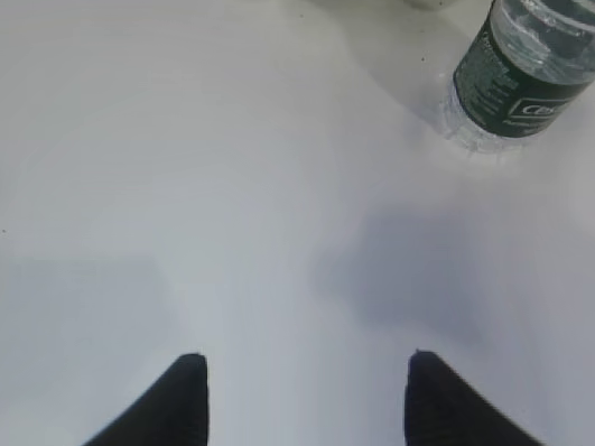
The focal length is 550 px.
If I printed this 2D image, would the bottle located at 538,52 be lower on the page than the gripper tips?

no

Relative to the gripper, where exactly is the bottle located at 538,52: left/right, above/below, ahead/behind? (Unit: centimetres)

10.1 to the right, 6.6 up and 15.2 forward

